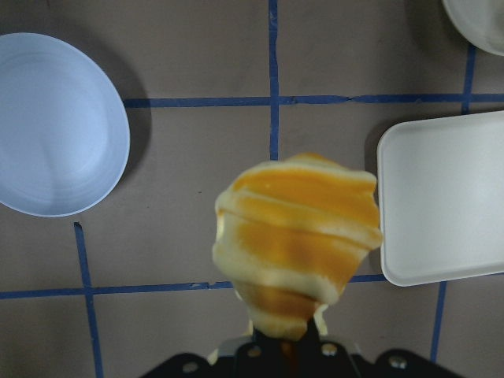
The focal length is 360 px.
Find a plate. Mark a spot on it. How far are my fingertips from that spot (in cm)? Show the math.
Where the fingertips would meet: pixel (281, 323), depth ~ 16.0 cm
Plate: pixel (65, 130), depth ~ 42.3 cm
Forward = object depth - fingertip depth = 42.3 - 16.0 = 26.3 cm
Right of the fingertips ~ -23.3 cm
Down from the fingertips ~ -12.6 cm
Total distance = sqrt(forward**2 + right**2 + down**2) = sqrt(26.3**2 + (-23.3)**2 + (-12.6)**2) = 37.3 cm
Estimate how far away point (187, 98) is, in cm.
42.7
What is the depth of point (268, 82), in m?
0.428
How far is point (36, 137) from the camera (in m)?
0.423
